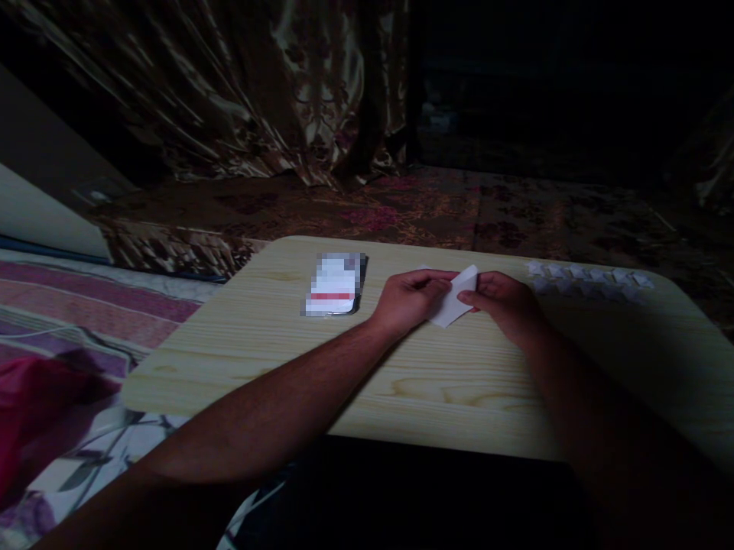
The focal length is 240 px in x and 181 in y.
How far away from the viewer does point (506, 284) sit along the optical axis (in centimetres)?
28.2

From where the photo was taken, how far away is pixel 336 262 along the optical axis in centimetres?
44.6

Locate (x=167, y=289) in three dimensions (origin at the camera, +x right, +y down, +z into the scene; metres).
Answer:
(-0.596, 0.061, 0.908)

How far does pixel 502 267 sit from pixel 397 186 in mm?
879

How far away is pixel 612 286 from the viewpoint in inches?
13.76

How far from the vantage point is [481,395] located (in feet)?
0.847

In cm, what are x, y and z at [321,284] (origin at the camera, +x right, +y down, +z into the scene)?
(-7.3, 2.1, 44.2)

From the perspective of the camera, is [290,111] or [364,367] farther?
[290,111]

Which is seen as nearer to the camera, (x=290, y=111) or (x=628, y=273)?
(x=628, y=273)

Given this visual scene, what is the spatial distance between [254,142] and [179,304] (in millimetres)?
856

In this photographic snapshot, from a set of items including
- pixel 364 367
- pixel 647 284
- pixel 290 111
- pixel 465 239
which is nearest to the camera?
pixel 364 367

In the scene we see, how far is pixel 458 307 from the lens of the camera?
0.318 meters

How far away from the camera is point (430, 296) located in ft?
0.880

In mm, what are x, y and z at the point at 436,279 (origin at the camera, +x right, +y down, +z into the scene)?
(87, 8, 295)

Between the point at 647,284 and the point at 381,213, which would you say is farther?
the point at 381,213

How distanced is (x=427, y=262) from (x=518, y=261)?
17.8cm

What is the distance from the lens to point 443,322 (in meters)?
0.329

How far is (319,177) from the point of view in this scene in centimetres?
109.8

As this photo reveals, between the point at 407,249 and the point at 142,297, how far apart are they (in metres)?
0.865

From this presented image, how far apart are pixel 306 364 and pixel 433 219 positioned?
80.0 centimetres

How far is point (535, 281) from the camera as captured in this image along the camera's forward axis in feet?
1.224

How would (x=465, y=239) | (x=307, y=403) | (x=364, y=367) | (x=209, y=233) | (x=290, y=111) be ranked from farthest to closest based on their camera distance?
1. (x=290, y=111)
2. (x=209, y=233)
3. (x=465, y=239)
4. (x=364, y=367)
5. (x=307, y=403)

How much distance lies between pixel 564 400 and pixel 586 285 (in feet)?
0.891
